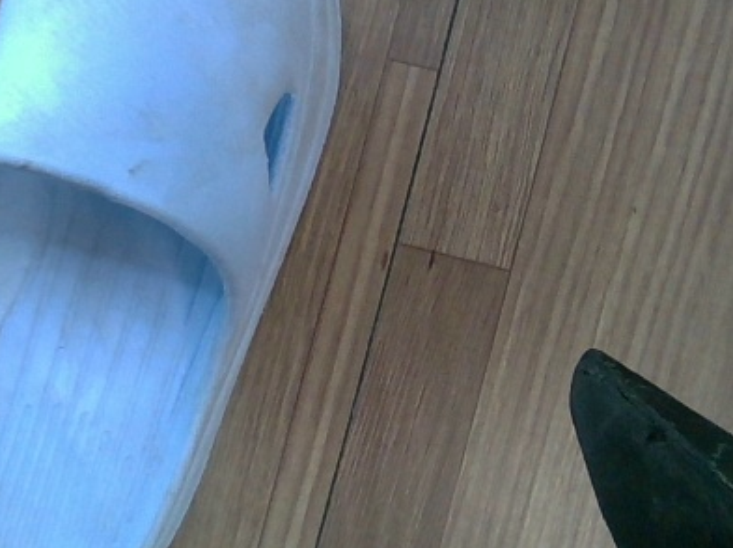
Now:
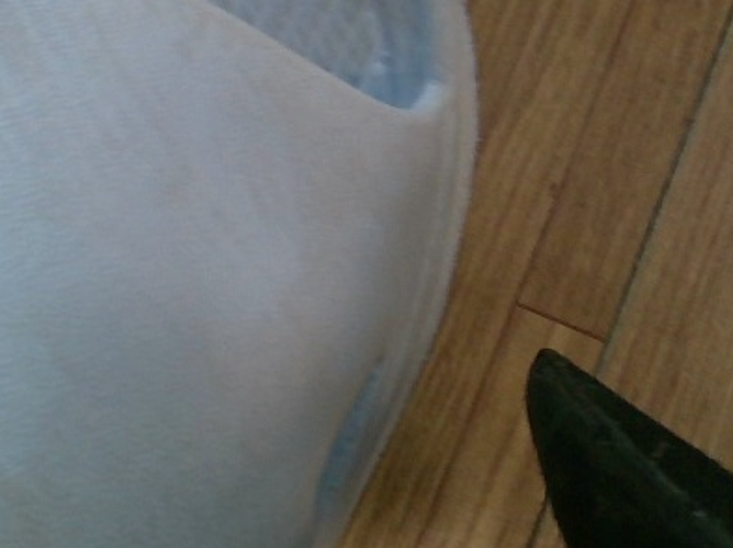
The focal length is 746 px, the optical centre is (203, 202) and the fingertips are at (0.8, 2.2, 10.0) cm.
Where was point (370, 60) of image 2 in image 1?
out of view
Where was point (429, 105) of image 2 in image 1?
out of view
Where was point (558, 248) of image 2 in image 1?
[406, 28]
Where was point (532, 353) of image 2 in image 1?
[400, 82]
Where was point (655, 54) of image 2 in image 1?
out of view
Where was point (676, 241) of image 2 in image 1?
[471, 13]
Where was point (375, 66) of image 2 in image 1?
out of view
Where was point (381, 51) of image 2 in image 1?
out of view
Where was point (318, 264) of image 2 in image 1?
[245, 42]
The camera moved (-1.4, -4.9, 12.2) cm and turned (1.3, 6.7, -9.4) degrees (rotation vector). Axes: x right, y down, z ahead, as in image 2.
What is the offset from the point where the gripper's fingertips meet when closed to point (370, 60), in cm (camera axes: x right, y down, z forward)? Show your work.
In image 1: out of view, so can't triangulate
Estimated depth ≈ 9.1 cm
Right of the camera = (x - centre x) · depth / focal length = (370 - 203) · 9.1 / 746 = 2.0 cm
Down from the camera = (y - centre y) · depth / focal length = (60 - 202) · 9.1 / 746 = -1.7 cm
From the fingertips = (right, down, depth) - fingertips = (2.0, -1.7, 9.1) - (0.8, 2.2, 10.0) = (1.2, -3.9, -0.9) cm
Is that point where the fingertips would close? no
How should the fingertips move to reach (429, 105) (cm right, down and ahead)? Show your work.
In image 1: out of view, so can't triangulate
Estimated depth ≈ 9.0 cm
Right of the camera = (x - centre x) · depth / focal length = (429 - 203) · 9.0 / 746 = 2.7 cm
Down from the camera = (y - centre y) · depth / focal length = (105 - 202) · 9.0 / 746 = -1.2 cm
From the fingertips = (right, down, depth) - fingertips = (2.7, -1.2, 9.0) - (0.8, 2.2, 10.0) = (1.9, -3.4, -1.0) cm
Is that point where the fingertips would close? no
